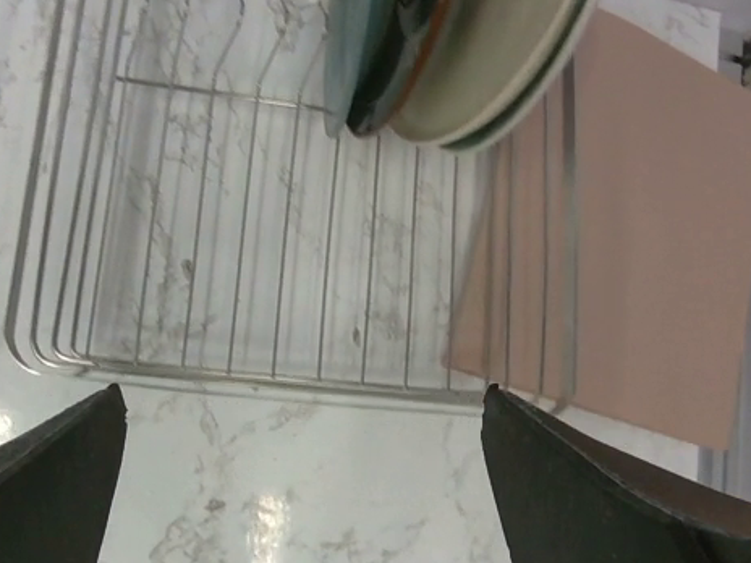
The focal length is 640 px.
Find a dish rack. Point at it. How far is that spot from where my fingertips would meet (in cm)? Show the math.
Where the fingertips would meet: pixel (301, 406), depth: about 14.9 cm
Dish rack: pixel (209, 243), depth: about 44.8 cm
Ahead = object depth - fingertip depth = 44.8 - 14.9 = 29.9 cm
Right of the fingertips: about -6.9 cm
Down from the fingertips: about -7.4 cm
Straight-line distance = sqrt(ahead^2 + right^2 + down^2) = sqrt(29.9^2 + (-6.9)^2 + (-7.4)^2) = 31.6 cm
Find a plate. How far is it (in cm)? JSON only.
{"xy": [526, 16], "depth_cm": 32.9}
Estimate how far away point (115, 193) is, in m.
0.443
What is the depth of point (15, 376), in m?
0.415
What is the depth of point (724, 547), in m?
0.062
